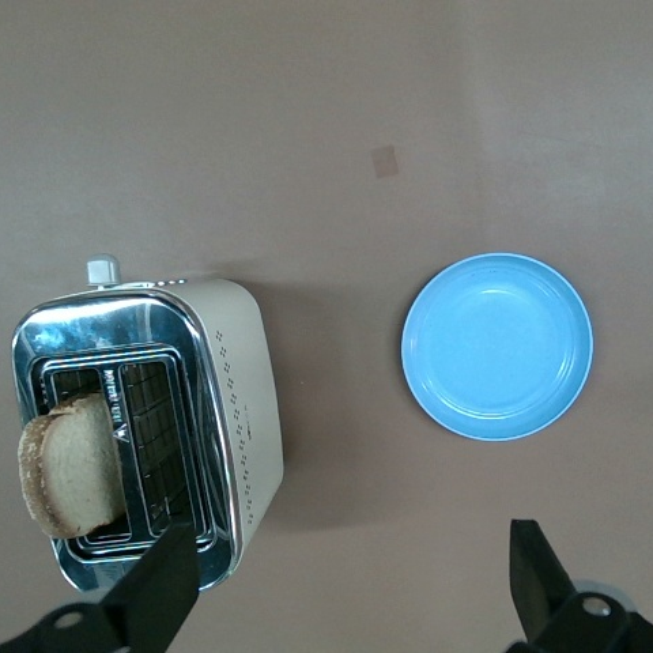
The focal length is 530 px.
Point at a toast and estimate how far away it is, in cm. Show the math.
Location: (71, 461)
Edges: (58, 405), (81, 535)
Apparent span = √((81 - 58)² + (535 - 405)²) = 132 px
True span ≈ 9.7 cm
Distance = focal length × true span / apparent span = 530 × 9.7 / 132 = 38.9 cm
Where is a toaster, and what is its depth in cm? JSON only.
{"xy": [229, 421], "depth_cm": 41.3}
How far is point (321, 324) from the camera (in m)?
0.569
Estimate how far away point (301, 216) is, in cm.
55.4
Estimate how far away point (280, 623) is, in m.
0.621
